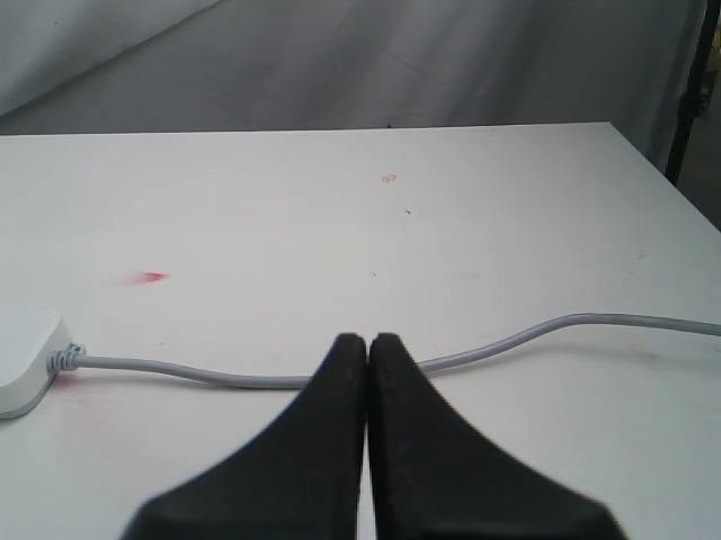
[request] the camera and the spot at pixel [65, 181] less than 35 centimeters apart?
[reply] no
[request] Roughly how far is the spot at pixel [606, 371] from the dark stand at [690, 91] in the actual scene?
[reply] about 72.4 centimeters
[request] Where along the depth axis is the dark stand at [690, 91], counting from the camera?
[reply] about 88.6 centimeters
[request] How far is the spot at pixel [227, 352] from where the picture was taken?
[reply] about 36.9 centimeters
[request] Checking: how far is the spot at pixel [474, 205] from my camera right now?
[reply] about 52.5 centimeters
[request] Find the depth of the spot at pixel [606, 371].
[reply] about 35.3 centimeters
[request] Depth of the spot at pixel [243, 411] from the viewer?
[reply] about 32.9 centimeters
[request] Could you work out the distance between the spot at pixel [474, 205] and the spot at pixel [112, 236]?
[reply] about 32.7 centimeters
